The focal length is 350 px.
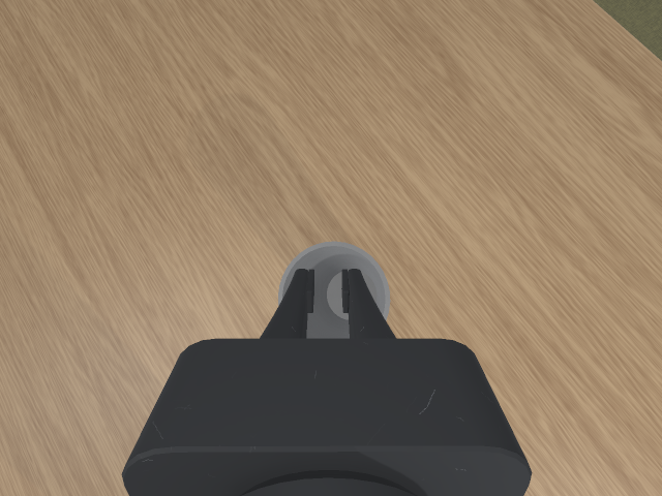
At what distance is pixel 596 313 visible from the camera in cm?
27.4

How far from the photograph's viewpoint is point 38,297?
37.8 centimetres

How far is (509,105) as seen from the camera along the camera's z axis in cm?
30.4

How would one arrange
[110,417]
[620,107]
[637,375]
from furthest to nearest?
[110,417], [620,107], [637,375]

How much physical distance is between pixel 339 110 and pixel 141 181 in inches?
8.72

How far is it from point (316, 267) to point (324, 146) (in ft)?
0.437

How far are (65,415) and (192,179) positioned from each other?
0.903 feet

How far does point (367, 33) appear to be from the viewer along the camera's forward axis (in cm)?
33.8

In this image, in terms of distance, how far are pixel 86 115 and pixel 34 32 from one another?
0.142 metres

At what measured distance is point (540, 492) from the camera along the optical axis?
0.268 m

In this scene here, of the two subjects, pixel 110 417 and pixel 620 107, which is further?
pixel 110 417

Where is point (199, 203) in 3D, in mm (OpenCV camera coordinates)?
(-134, -46, 353)

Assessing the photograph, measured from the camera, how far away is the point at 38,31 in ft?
1.380

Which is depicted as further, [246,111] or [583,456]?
[246,111]

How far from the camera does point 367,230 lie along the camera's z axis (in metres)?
0.317

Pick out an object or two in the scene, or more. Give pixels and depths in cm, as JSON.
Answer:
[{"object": "cup", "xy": [330, 285], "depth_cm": 31.4}]

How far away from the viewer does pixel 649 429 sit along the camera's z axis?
0.851ft

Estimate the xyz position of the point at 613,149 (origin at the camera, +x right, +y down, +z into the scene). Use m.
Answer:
(0.231, -0.081, 0.285)
